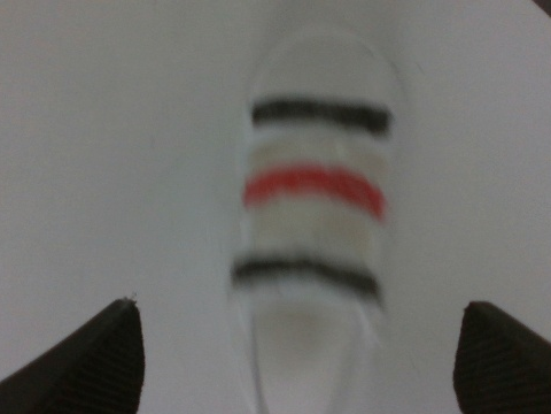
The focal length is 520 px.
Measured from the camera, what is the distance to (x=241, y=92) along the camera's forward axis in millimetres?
180

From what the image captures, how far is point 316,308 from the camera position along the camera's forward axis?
163mm

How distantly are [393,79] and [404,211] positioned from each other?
0.145 ft

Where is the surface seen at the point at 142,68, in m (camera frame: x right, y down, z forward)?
(-0.047, -0.049, 0.184)

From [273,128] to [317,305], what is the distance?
0.06 m

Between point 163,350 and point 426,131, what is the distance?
4.73 inches

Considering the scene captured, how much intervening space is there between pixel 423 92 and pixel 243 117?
6.1 cm

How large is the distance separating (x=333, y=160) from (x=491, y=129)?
5.8cm

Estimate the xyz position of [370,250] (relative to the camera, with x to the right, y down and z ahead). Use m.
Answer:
(0.030, 0.013, 0.163)

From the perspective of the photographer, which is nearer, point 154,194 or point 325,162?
point 325,162

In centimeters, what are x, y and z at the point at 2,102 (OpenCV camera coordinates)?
(-10.1, -3.9, 19.1)

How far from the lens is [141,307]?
18.8 centimetres

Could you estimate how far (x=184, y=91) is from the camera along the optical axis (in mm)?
183

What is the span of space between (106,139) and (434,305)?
13.0 centimetres

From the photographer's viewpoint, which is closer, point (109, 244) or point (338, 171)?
point (338, 171)

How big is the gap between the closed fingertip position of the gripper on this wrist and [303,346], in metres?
0.05

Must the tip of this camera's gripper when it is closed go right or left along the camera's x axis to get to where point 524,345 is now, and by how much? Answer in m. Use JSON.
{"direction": "right", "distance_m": 0.041}

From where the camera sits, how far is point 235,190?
18.1 cm

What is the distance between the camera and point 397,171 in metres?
0.18

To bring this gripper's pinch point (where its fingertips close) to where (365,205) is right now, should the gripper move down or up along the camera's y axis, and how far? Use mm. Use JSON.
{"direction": "up", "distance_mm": 33}

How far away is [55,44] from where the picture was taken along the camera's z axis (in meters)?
0.19

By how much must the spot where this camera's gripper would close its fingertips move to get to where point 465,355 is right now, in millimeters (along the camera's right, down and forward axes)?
(37, 0, -4)

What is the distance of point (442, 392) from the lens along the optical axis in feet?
0.59

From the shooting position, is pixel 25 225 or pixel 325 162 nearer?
pixel 325 162

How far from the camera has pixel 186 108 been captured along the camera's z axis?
18.3cm
